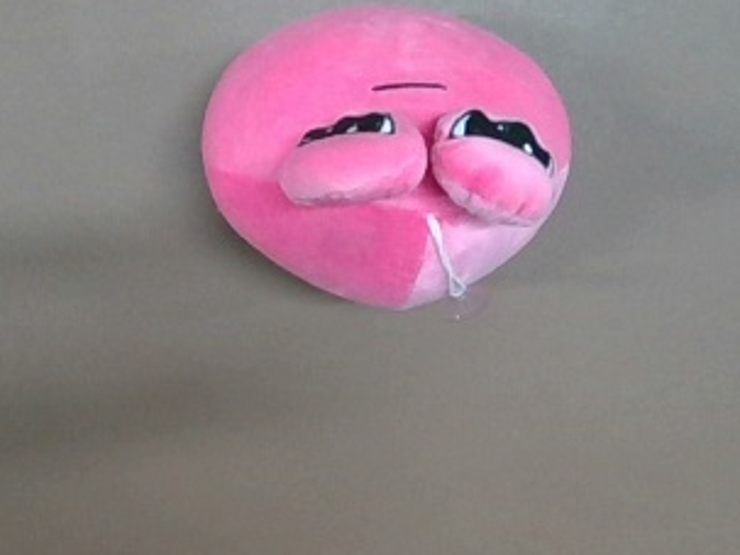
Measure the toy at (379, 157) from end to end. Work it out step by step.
Real size ≈ 14.6 cm
Endpoints: (317, 283), (449, 19)
Apparent size = √((449 - 317)² + (283 - 19)²) = 295 px
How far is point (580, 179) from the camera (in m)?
0.562
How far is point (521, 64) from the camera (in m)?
0.478
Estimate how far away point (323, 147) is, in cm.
38.8
